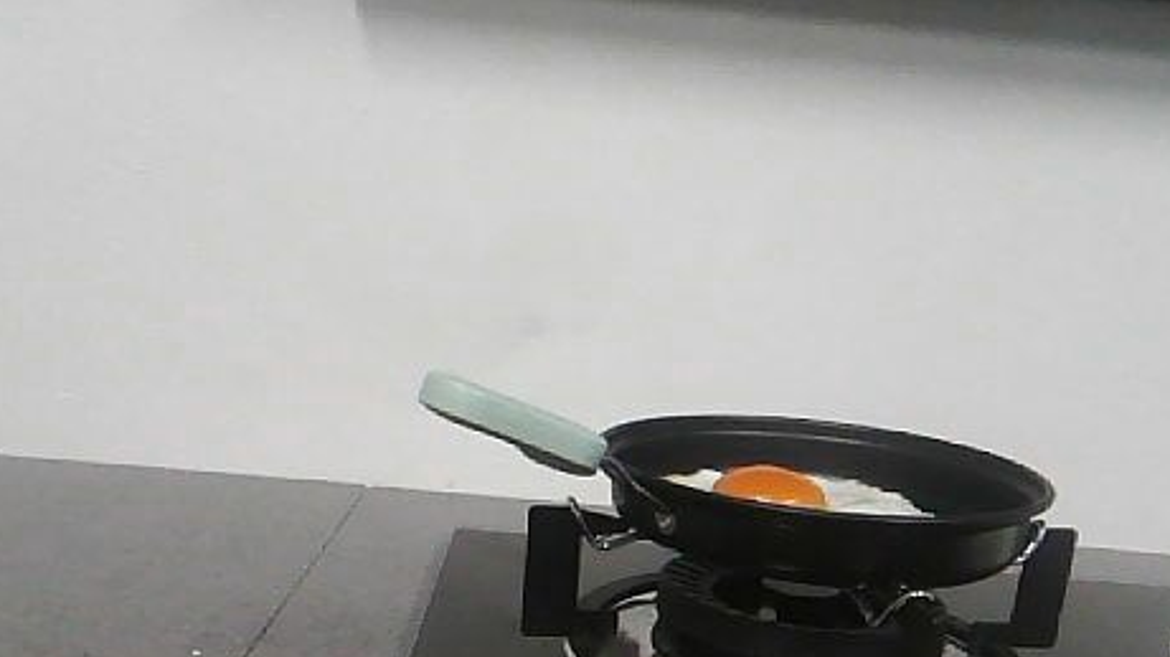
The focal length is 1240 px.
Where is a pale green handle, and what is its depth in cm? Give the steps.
Location: (508, 414)
Edges: (420, 388), (603, 461)
Size in pixels = √((603 - 420)² + (461 - 388)²) = 197 px
True size ≈ 6.4 cm
Distance = focal length × true size / size in pixels = 1240 × 6.4 / 197 = 40.3 cm
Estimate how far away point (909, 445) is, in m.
0.519
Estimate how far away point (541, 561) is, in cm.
45.3
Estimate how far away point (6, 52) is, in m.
0.679
